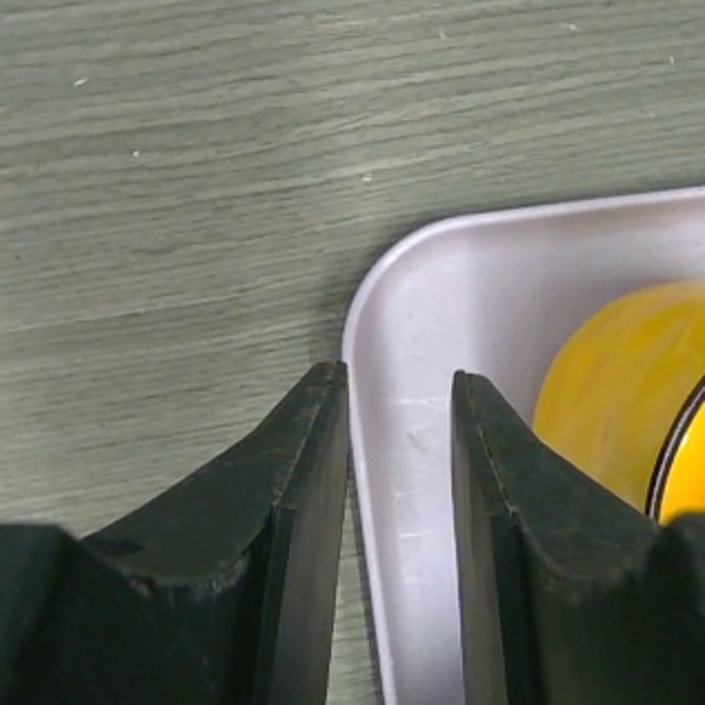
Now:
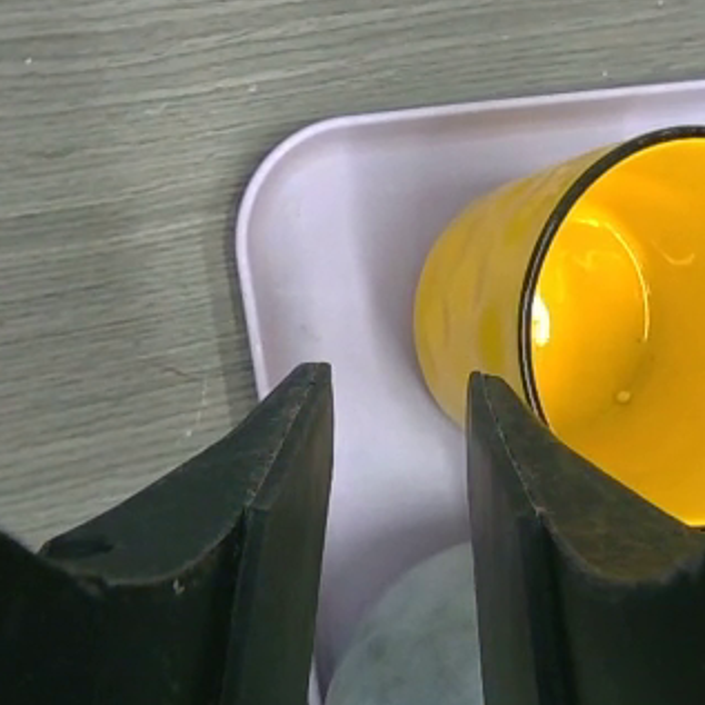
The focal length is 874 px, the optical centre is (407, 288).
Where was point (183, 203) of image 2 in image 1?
[290, 302]
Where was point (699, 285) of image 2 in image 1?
out of view
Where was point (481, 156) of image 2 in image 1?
[616, 251]
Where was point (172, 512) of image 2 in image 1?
on the gripper
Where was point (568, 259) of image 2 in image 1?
out of view
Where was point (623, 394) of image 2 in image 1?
out of view
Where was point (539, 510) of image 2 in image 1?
on the gripper
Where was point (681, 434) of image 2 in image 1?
out of view
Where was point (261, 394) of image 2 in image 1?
[363, 512]
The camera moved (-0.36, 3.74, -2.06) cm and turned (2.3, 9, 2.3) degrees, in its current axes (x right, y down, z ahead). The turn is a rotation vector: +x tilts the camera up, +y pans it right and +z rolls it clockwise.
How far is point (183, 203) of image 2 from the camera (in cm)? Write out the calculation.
Match in image 1: (290, 302)
Lens distortion: small
Corrected for the turn = (290, 302) rotated by (-2.3, -9, -2.3) degrees = (147, 346)
Parallax in y = 346 - 203 = 143 px
Pixels from centre = 346 - 288 = 58 px
Depth = (focal length × move down - pixels from centre × move ahead) / parallax = (874 × 3.74 - 58 × (-2.06)) / 143 = (3268.76 - (-119.48)) / 143 = 3388.24 / 143 = 23.7 cm
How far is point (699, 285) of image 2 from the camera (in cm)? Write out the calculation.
Match in image 1: out of view, so can't triangulate
Depth ≈ 24.3 cm
